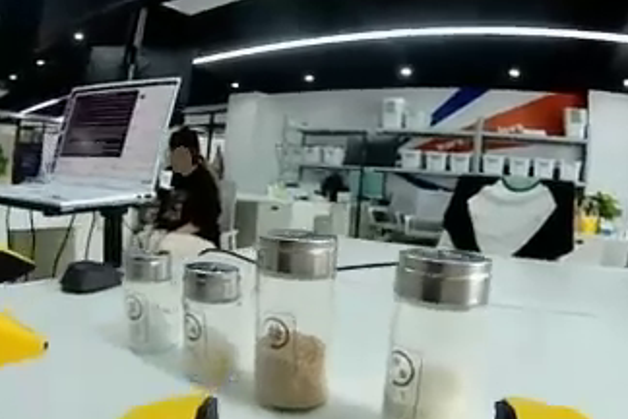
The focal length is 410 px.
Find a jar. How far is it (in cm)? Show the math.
Position in the image: (293, 258)
Edges: (258, 319), (332, 321)
Apparent size = √((332 - 258)² + (321 - 319)²) = 74 px
Real size ≈ 4.9 cm
Distance from the camera = focal length × real size / apparent size = 410 × 4.9 / 74 = 27.1 cm
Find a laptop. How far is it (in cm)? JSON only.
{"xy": [113, 136], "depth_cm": 76.4}
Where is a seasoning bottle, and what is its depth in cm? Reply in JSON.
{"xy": [212, 282], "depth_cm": 28.5}
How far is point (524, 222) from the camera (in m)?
1.25
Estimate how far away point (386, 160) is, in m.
4.26
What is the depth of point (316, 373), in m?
0.27
